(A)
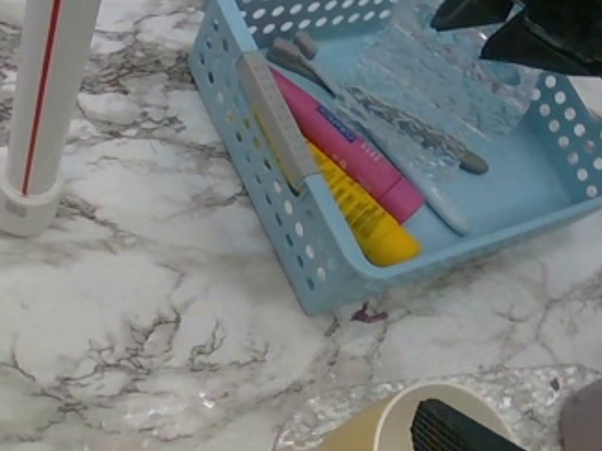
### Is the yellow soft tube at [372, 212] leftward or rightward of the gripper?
The side of the gripper that the yellow soft tube at [372, 212] is on is the right.

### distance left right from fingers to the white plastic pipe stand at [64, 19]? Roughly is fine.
Relative to the jaws, the side-to-side position of the white plastic pipe stand at [64, 19] is 5 cm to the left.

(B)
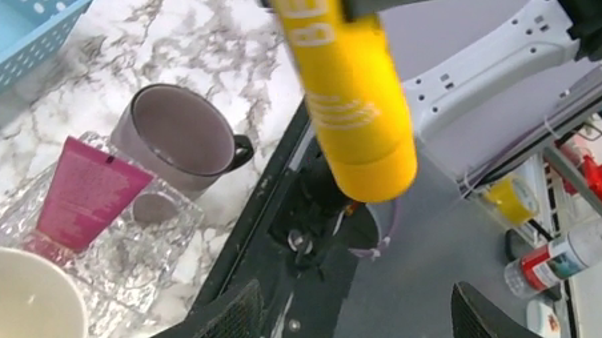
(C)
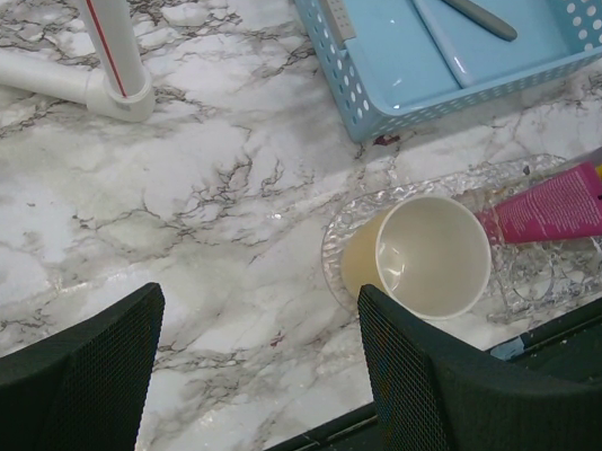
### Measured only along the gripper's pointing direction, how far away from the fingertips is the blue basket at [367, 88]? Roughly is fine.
Only counting the approach direction, the blue basket at [367, 88] is forward of the fingertip plane by 20 cm.

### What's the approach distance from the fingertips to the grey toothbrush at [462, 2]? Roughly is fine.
The grey toothbrush at [462, 2] lies ahead of the gripper tips, along the gripper axis, by 37 cm.

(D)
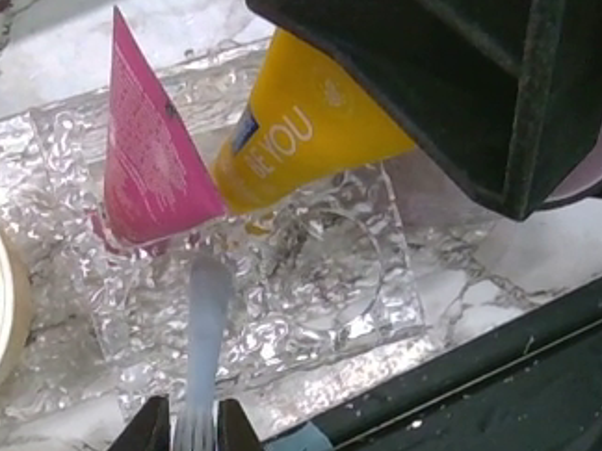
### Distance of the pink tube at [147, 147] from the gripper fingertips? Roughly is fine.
Right now, the pink tube at [147, 147] is 6 cm from the gripper tips.

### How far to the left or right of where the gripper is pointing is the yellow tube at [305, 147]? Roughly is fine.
To line the gripper up with the yellow tube at [305, 147], it needs to move 3 cm to the right.

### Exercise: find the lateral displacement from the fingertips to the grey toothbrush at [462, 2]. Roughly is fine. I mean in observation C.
Compared with the fingertips, the grey toothbrush at [462, 2] sits off to the side by 19 cm to the right.

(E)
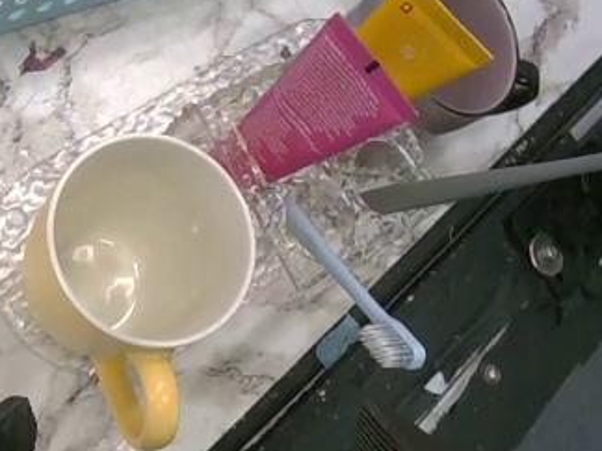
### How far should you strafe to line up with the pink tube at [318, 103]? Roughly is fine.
Compared with the fingertips, the pink tube at [318, 103] sits off to the side by 4 cm to the right.

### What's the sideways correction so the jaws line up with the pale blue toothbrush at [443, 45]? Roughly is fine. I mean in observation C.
With respect to the gripper tips, the lateral displacement of the pale blue toothbrush at [443, 45] is 16 cm to the right.

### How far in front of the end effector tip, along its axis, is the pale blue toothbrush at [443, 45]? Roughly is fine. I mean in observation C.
Ignoring sideways offset, the pale blue toothbrush at [443, 45] is ahead of the fingertips along the gripper's pointing direction by 33 cm.

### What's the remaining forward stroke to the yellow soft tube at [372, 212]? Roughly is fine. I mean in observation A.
Along the tool axis, the yellow soft tube at [372, 212] sits beyond the tool tip by 26 cm.

